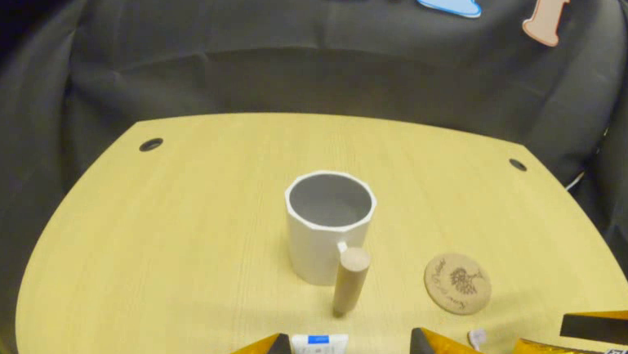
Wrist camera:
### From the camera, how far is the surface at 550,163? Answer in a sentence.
By my estimate, the surface at 550,163 is 62.8 cm from the camera.

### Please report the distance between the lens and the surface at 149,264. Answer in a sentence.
The camera's distance to the surface at 149,264 comes out to 27.2 cm.

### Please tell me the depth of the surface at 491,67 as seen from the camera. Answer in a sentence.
The distance between the lens and the surface at 491,67 is 53.9 cm.

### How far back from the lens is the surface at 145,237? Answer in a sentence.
Along the camera's viewing axis, the surface at 145,237 is 30.9 cm out.

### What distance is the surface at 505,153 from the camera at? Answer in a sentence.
The camera is separated from the surface at 505,153 by 61.3 cm.

